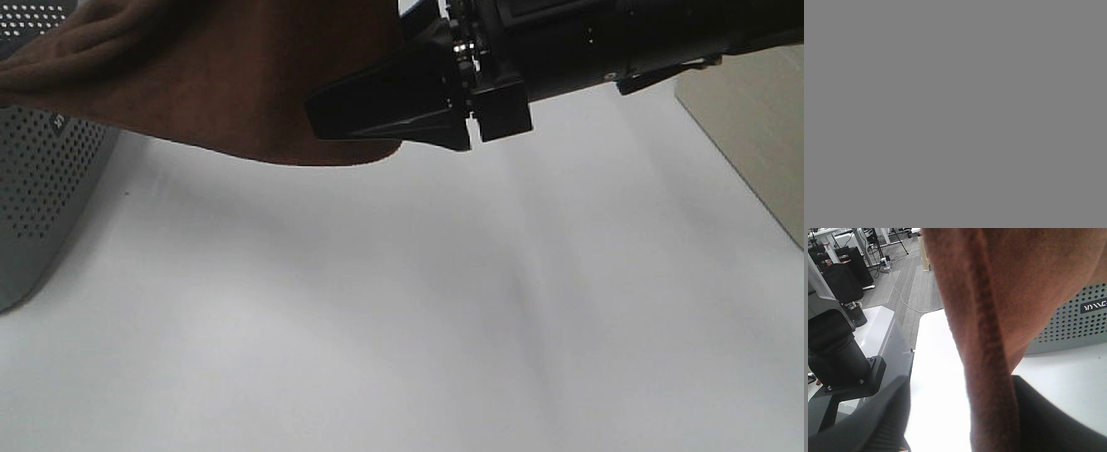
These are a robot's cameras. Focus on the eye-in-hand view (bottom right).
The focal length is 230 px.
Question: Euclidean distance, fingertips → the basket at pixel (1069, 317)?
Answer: 37.0 cm

